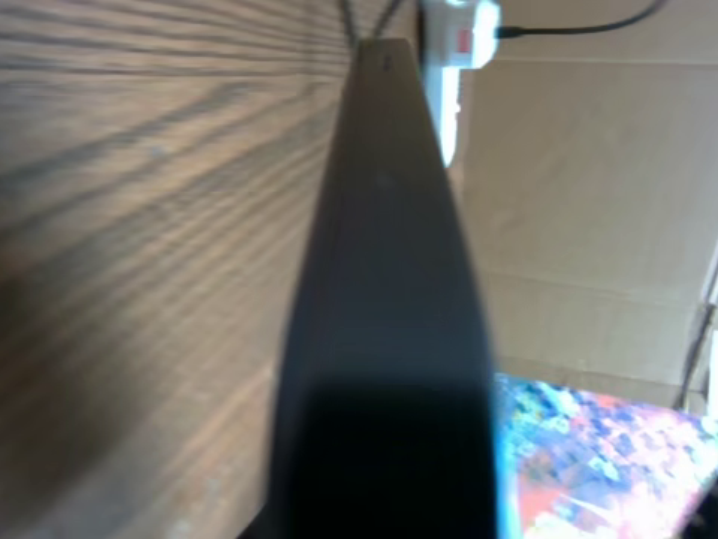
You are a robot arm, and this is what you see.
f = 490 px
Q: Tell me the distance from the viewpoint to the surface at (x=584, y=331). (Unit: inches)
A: Close to 36.6 inches.
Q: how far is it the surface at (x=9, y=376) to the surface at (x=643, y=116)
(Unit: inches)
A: ~35.5 inches
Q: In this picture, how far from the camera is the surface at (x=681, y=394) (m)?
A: 0.911 metres.
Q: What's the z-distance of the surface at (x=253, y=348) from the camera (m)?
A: The camera is 0.206 metres from the surface at (x=253, y=348).
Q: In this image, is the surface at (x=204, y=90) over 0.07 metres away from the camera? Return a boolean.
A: true
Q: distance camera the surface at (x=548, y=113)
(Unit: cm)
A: Around 82.0 centimetres.
